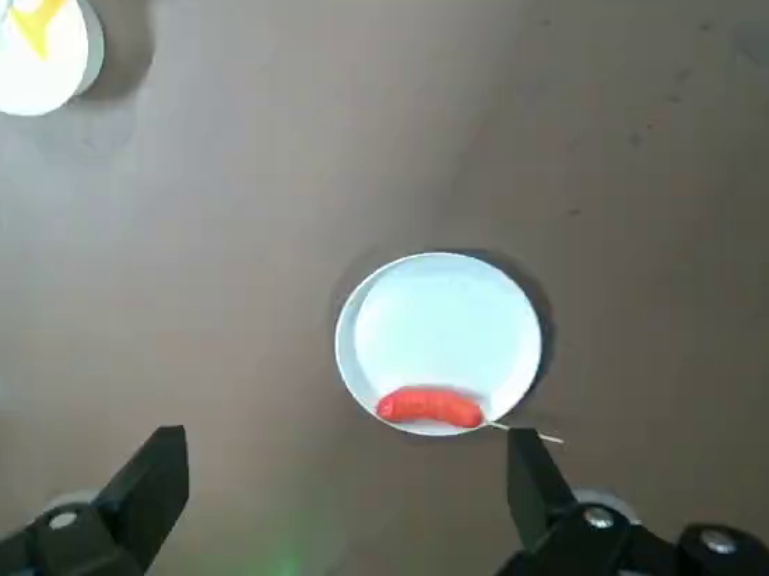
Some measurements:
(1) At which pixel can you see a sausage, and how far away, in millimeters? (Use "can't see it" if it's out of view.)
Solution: (429, 407), 495 mm
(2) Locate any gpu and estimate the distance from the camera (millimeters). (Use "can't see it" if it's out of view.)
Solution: can't see it
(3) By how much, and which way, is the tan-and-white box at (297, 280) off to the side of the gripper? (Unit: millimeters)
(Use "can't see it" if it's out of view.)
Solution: can't see it
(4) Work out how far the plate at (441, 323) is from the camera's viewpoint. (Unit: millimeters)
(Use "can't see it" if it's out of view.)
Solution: ~496 mm
